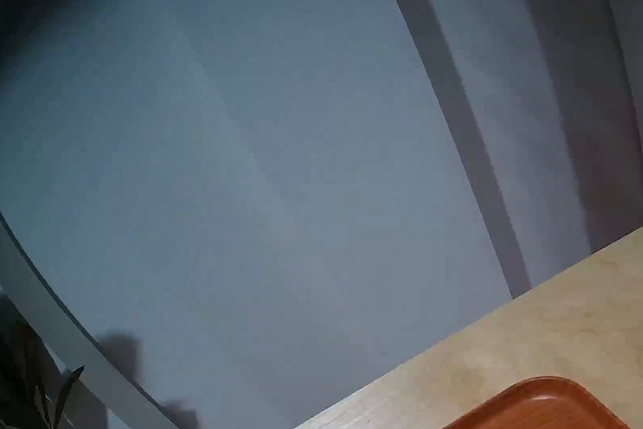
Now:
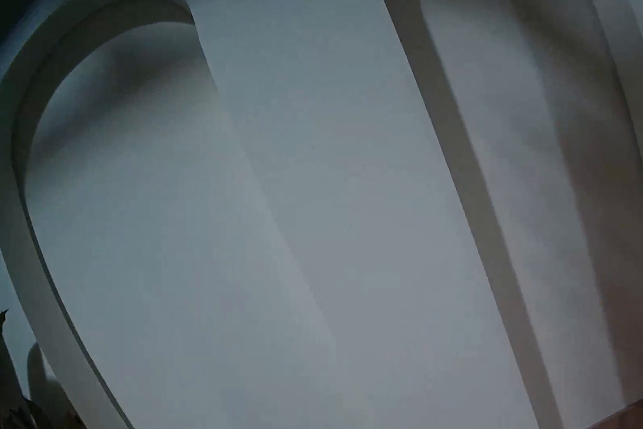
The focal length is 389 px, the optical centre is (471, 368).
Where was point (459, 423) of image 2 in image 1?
[426, 287]
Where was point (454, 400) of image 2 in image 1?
[419, 262]
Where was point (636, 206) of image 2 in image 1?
[604, 48]
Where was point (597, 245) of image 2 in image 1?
[563, 90]
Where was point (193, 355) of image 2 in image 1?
[135, 241]
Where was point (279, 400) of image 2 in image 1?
[232, 279]
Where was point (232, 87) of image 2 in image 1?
out of view
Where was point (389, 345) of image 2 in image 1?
[343, 203]
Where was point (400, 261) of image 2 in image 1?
[347, 105]
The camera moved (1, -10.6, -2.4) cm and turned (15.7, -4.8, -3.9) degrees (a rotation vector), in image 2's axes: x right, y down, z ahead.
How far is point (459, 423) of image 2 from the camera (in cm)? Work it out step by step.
In image 1: (426, 287)
Lens distortion: small
With the camera's turn undone = (426, 287) rotated by (-15.7, 4.8, 3.9) degrees = (461, 393)
Parallax in y = 393 - 423 = -30 px
Pixels from centre = 393 - 368 = 25 px
Depth = (focal length * move down - pixels from centre * move ahead) / parallax = (389 * (-10.6) - 25 * (-2.4)) / (-30) = (-4123.4 - (-60)) / (-30) = -4063.4 / (-30) = 135.4 cm
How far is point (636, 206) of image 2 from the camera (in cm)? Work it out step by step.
In image 1: (604, 48)
Lens distortion: too large to triangulate
Depth: about 148.6 cm
